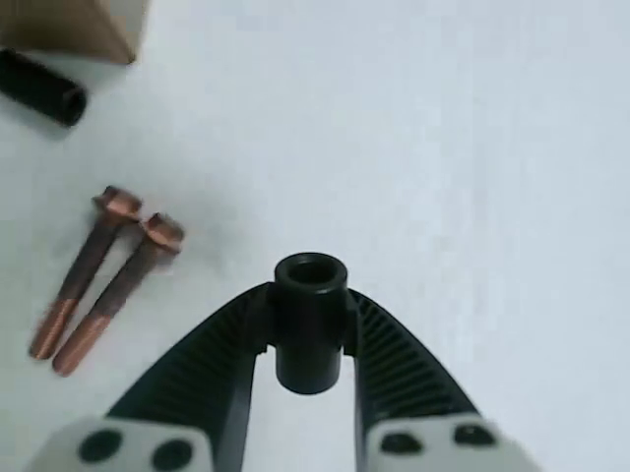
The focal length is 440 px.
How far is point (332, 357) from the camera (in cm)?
13.0
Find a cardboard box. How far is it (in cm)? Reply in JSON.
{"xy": [96, 29], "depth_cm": 16.7}
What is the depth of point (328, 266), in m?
0.13
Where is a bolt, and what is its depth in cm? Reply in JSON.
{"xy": [162, 238], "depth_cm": 18.2}
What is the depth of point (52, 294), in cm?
18.5
